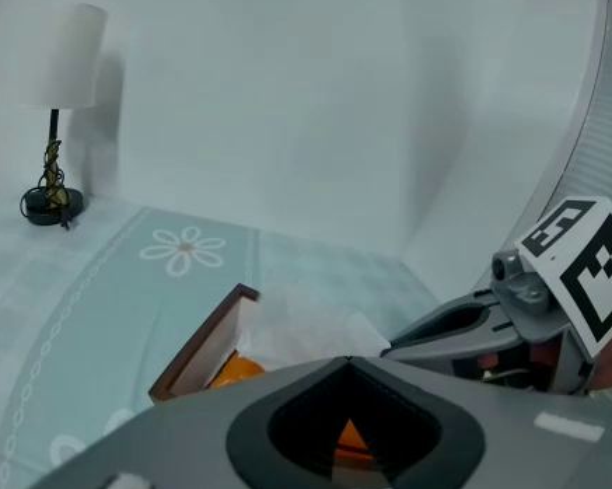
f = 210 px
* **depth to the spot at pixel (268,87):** 39 centimeters
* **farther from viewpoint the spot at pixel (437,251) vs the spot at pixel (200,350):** The spot at pixel (437,251)
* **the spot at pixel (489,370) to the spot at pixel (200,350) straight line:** 20 centimeters
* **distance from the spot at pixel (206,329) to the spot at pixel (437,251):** 61 centimeters
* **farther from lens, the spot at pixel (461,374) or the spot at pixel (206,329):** The spot at pixel (206,329)
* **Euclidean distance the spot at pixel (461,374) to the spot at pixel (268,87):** 53 centimeters
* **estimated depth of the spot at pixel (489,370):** 9 centimeters
